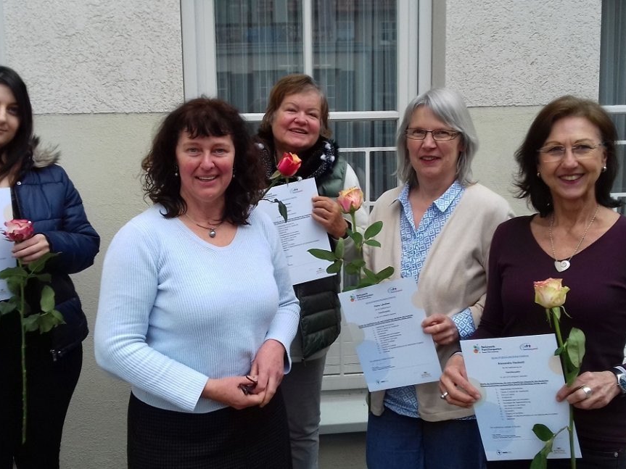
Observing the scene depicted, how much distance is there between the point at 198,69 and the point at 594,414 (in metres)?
2.57

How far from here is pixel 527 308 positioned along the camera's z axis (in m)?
1.86

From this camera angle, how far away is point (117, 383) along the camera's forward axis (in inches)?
133

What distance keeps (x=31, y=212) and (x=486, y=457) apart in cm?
172

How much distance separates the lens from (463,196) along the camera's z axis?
218 cm

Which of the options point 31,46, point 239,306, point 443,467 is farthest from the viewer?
point 31,46

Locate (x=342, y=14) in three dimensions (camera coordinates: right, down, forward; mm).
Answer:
(163, -1236, 3626)

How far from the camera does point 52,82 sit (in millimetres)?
3195

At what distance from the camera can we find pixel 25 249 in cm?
211

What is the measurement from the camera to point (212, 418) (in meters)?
1.81

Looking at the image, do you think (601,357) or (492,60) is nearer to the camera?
(601,357)

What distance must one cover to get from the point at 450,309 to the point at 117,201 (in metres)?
1.90

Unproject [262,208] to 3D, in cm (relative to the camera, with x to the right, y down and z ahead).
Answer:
(-19, -10, 237)

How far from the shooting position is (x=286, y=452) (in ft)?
6.67

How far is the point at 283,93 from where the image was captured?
2528 mm

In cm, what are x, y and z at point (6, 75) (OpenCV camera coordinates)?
(-108, -56, 228)

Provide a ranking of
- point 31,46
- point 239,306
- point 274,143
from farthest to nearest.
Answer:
point 31,46 > point 274,143 > point 239,306

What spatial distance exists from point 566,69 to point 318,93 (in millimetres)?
1697

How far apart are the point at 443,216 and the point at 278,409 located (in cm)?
83

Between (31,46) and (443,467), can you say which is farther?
(31,46)

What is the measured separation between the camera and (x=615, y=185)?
388cm

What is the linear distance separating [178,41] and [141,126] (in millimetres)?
466
